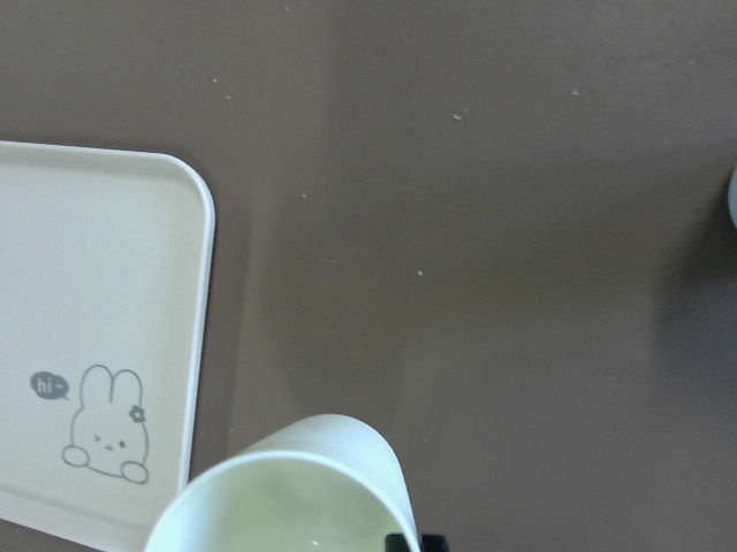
Which is closer: the surface at x=194, y=196, the surface at x=592, y=70?
Of the surface at x=592, y=70 and the surface at x=194, y=196, the one nearer the lens is the surface at x=592, y=70.
Does the surface at x=169, y=446 sit beyond the 40 centimetres mark from the camera?
no
Taking depth into account, what's the distance between the surface at x=592, y=70 and the surface at x=194, y=196?
The real-world distance between the surface at x=592, y=70 and the surface at x=194, y=196 is approximately 20.9 centimetres.
Give me the range from the camera to the surface at x=409, y=246.
The surface at x=409, y=246 sits 26.2 centimetres from the camera.
I want to know how far the surface at x=107, y=143 is from the surface at x=169, y=446.
Between the surface at x=107, y=143 and the surface at x=169, y=446, the distance is 17.7 centimetres.
What is the true 3D distance from the surface at x=234, y=35 to the surface at x=409, y=246?
The straight-line distance between the surface at x=234, y=35 and the surface at x=409, y=246 is 15.0 centimetres.
Tell me if the surface at x=207, y=100 is beyond 40 centimetres from the camera.
no
i need the depth for the surface at x=234, y=35
The camera sees the surface at x=234, y=35 at a depth of 28.7 centimetres.
